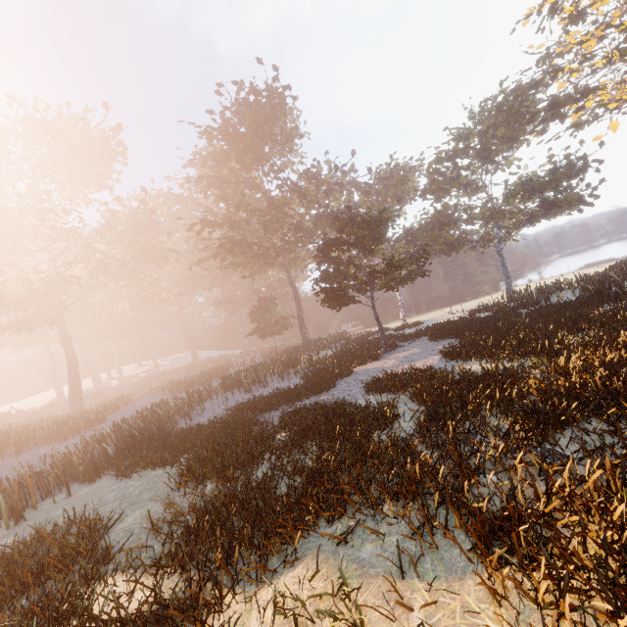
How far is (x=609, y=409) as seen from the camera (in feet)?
18.2

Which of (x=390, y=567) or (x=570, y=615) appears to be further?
(x=390, y=567)

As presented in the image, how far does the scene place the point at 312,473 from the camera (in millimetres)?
6023

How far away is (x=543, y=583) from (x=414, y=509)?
1.92 m

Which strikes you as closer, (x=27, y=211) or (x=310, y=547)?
(x=310, y=547)

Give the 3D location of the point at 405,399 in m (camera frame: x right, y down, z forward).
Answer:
(2.78, 2.60, 9.52)

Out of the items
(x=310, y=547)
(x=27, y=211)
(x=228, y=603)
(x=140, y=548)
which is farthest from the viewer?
(x=27, y=211)

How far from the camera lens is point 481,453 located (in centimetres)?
526

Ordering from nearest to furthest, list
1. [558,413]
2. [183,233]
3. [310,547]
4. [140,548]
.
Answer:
[310,547] → [140,548] → [558,413] → [183,233]

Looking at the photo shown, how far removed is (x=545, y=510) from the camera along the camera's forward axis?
3.66 meters

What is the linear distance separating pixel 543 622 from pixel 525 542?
49.6 inches

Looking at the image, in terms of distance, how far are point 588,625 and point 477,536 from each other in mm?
1169

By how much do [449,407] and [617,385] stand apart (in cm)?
299

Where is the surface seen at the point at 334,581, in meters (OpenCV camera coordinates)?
(0.26, 3.25, 3.80)

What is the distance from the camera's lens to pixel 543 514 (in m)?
3.69

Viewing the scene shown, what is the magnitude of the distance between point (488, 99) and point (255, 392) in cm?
3222

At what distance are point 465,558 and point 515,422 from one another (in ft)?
11.2

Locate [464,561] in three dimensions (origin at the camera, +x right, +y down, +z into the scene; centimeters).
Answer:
(171, 280, 354)

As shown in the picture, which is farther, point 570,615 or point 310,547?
point 310,547

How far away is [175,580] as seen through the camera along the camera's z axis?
4633mm

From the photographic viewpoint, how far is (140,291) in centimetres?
4859

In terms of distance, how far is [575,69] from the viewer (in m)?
24.9

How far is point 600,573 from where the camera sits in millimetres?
2639
